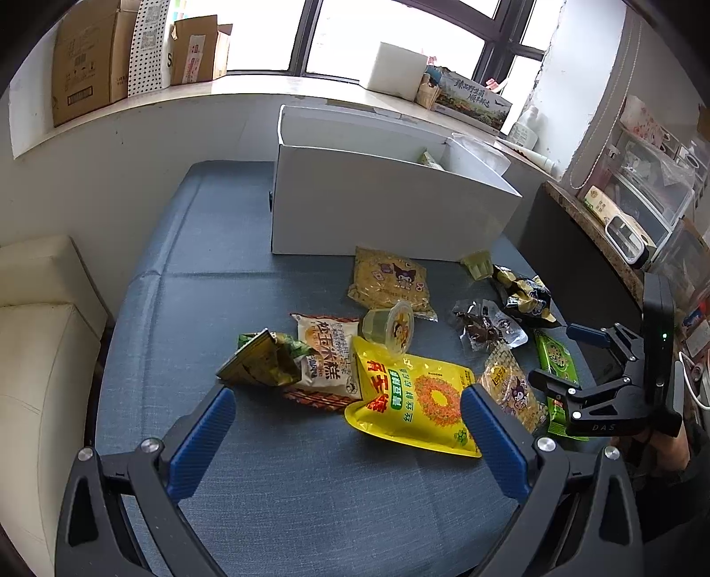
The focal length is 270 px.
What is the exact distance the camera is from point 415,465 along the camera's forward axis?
174 millimetres

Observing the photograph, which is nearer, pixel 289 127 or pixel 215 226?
pixel 215 226

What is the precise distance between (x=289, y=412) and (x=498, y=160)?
0.523 meters

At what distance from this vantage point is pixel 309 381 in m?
0.184

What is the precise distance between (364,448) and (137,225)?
61.6 centimetres

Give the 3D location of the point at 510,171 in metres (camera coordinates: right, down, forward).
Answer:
(0.397, -0.340, 0.531)

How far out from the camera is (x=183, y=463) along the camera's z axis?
0.198ft

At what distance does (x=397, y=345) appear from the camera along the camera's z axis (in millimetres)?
216

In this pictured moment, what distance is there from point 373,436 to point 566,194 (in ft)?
2.620

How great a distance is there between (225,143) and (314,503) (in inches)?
20.60

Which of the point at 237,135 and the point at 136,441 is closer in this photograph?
the point at 136,441

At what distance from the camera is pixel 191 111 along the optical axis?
0.313 metres

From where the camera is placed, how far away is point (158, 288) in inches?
8.43

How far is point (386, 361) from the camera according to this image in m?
0.212

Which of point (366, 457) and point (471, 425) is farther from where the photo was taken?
point (366, 457)

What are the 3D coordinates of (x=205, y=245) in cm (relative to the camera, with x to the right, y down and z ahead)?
(-15.8, -6.8, 26.2)

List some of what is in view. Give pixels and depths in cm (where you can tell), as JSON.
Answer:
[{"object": "blue table", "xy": [187, 311], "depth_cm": 20.9}, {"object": "dark cabinet", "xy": [573, 258], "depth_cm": 87.6}, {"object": "large yellow pouch", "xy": [413, 400], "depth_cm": 18.4}, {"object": "white sofa", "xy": [40, 355]}, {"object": "jelly cup", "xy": [391, 326], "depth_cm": 20.6}, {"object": "white open box", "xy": [382, 209], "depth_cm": 25.6}]

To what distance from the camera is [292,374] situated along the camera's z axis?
0.162 metres
